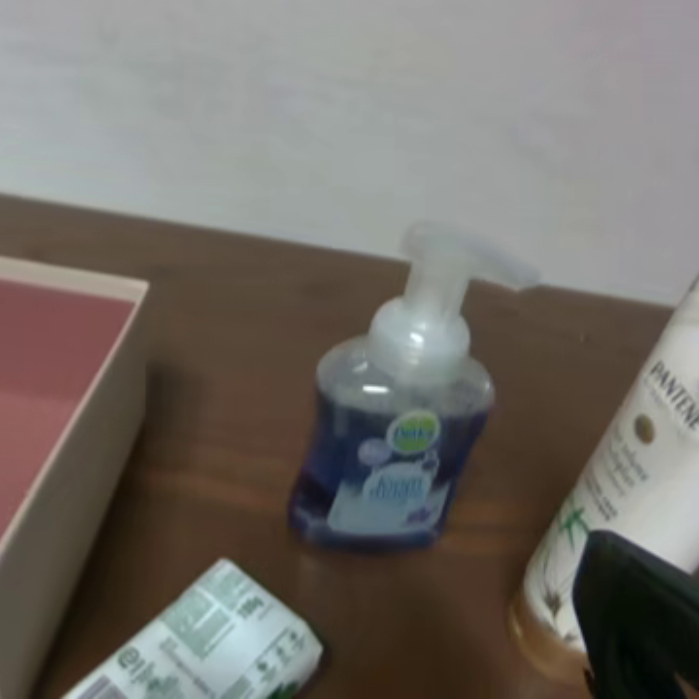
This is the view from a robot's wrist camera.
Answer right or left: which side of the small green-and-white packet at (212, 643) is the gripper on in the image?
right
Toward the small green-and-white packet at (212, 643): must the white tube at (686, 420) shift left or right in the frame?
left
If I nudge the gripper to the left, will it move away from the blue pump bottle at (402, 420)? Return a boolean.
true
